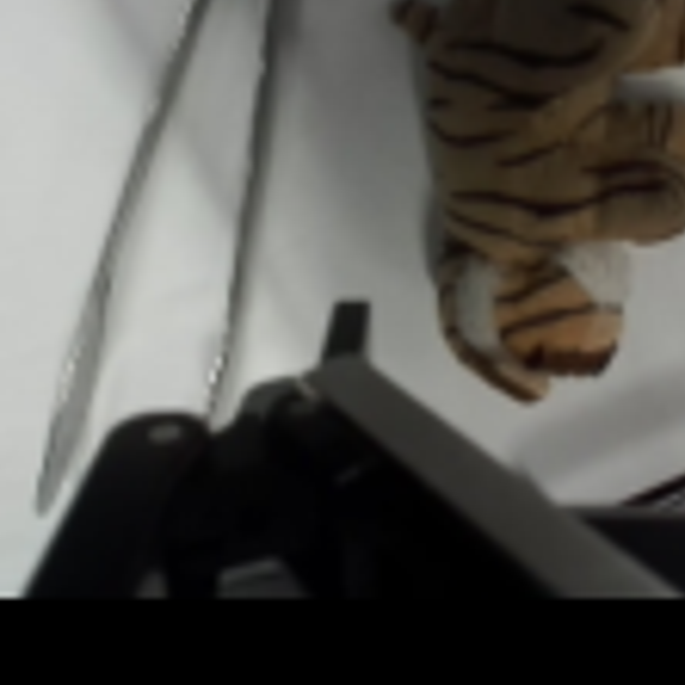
(1) quick check: the point at (x=428, y=268) or the point at (x=614, y=323) closer to cam?
A: the point at (x=428, y=268)
B: the point at (x=614, y=323)
Solution: B
(2) Judging from the image, how far is the tiger near (x=546, y=169) from the point at (x=614, y=323)?
A: 4.7 inches
B: 2.3 inches
Solution: B
(3) Which lies at the greater depth: the tiger near (x=546, y=169) or the point at (x=422, y=151)?
A: the point at (x=422, y=151)
B: the tiger near (x=546, y=169)
Solution: A
(4) Report the depth value at the point at (x=361, y=46).
A: 19.8 inches
B: 9.3 inches
C: 42.4 inches
Solution: B
(5) If you stretched a string from the point at (x=9, y=40) straight to the point at (x=651, y=391), how long would it be?
A: 4.9 inches
B: 44.7 inches
C: 21.4 inches
D: 10.3 inches
Solution: D
(6) The point at (x=9, y=40) — depth?
A: 101.8 inches
B: 46.5 inches
C: 9.7 inches
D: 21.2 inches
Solution: C
(7) how far away is the point at (x=361, y=46) from the point at (x=539, y=299)
A: 1.6 inches
B: 6.4 inches
C: 2.5 inches
D: 4.0 inches
Solution: D
(8) For this image, is the point at (x=651, y=391) less than 6 inches away from the camera?
A: Yes
B: No
Solution: B
